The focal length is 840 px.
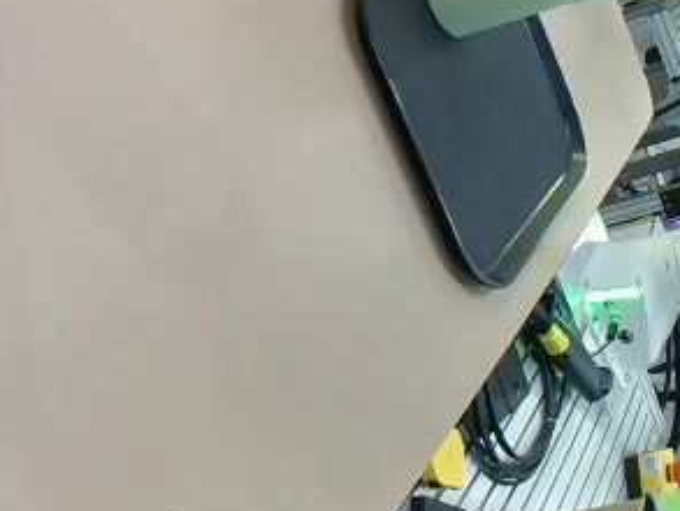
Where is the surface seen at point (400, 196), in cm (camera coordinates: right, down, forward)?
(4.0, -4.0, 56.8)

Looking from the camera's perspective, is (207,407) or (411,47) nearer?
(207,407)

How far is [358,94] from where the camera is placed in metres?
0.553

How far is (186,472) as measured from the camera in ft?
1.229

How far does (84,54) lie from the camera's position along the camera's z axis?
377 mm

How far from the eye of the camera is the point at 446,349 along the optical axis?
57.2 centimetres

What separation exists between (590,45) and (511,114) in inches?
12.75

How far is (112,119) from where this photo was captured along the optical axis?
1.261 feet

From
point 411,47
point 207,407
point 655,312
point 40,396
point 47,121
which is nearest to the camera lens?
point 40,396

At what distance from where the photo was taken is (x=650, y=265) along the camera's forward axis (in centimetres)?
109.0

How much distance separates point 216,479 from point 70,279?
0.117 metres

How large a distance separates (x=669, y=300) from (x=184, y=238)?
873 millimetres

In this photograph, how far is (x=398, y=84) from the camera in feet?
1.940

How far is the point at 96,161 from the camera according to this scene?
0.372 metres

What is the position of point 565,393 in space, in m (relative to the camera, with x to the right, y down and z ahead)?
(0.282, 0.176, 1.029)

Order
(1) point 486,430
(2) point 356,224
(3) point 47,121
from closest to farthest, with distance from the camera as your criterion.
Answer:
(3) point 47,121 < (2) point 356,224 < (1) point 486,430

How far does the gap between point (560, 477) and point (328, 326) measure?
0.623 m

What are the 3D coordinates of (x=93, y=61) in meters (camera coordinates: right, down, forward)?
(-0.117, -0.090, 0.381)

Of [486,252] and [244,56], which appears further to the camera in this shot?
[486,252]

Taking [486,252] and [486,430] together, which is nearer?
[486,252]

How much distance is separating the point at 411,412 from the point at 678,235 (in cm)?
72.0

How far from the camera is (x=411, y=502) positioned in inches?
28.91

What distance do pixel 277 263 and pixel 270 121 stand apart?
0.083 meters
